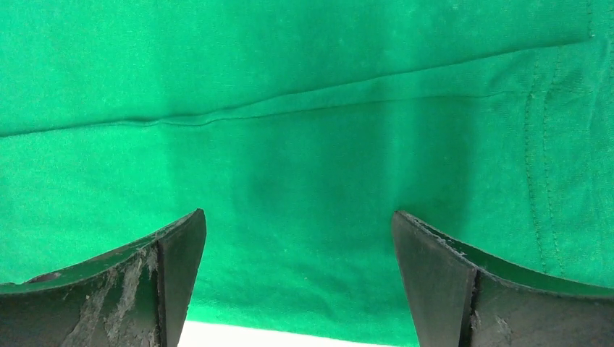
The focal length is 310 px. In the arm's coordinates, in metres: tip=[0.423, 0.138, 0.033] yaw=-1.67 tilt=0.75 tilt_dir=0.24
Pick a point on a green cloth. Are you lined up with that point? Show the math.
Green cloth: at (301, 116)
Where the gripper would land if lowered vertically: (307, 211)
Offset right in the picture ≈ -0.003 m
Offset up in the picture ≈ 0.048 m
Picture right, in the arm's axes = (cos(yaw), sin(yaw)) = (cos(-1.67), sin(-1.67)) = (-0.099, -0.995)
Picture up, in the arm's axes = (-sin(yaw), cos(yaw)) = (0.995, -0.099)
Move = offset right · picture right + offset up · picture up = -0.003 · (-0.099, -0.995) + 0.048 · (0.995, -0.099) = (0.048, -0.002) m
Target = tip + move = (0.423, 0.138) + (0.048, -0.002) = (0.471, 0.136) m
Distance to move = √(0.048² + (-0.002)²) = 0.048 m
Lined up (within 0.02 m)? 0.048 ≥ 0.02, so no
